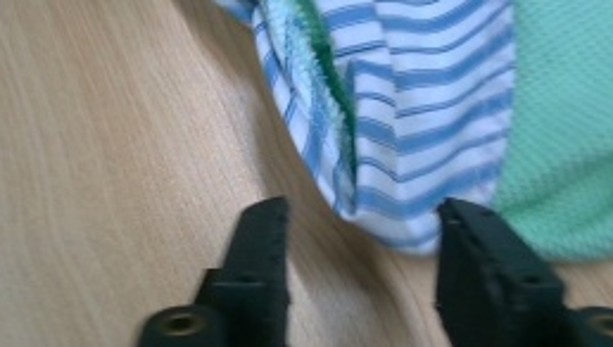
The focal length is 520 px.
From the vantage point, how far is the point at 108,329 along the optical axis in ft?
0.39

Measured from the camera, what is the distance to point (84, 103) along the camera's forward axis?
0.469ft

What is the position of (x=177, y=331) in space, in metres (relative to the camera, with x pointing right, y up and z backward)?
(-0.016, -0.020, -0.065)

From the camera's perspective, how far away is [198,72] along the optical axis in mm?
150

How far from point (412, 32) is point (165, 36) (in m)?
0.07

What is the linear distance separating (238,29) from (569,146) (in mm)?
99

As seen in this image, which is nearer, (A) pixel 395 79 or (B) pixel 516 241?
(B) pixel 516 241

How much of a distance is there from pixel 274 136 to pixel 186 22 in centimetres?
4.6

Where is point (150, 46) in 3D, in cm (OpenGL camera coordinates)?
(-4.5, 3.6, -15.2)

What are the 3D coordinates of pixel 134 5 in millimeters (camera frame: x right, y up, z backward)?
(-51, 50, -158)

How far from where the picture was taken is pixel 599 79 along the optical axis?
14.2 cm

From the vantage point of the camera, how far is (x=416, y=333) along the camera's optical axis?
12.4 cm

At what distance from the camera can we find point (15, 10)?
153 millimetres

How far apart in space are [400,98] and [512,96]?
0.144 ft

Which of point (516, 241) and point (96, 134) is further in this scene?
point (96, 134)

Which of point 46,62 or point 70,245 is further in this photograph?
point 46,62

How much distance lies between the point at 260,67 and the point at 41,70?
0.06m

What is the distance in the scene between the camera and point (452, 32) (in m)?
0.13

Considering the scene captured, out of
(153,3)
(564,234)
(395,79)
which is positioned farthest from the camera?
(153,3)

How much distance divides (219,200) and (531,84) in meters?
0.09

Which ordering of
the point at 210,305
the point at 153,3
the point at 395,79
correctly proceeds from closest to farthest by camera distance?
the point at 210,305 < the point at 395,79 < the point at 153,3

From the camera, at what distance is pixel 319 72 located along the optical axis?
106 millimetres

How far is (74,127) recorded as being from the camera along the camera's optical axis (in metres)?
0.14
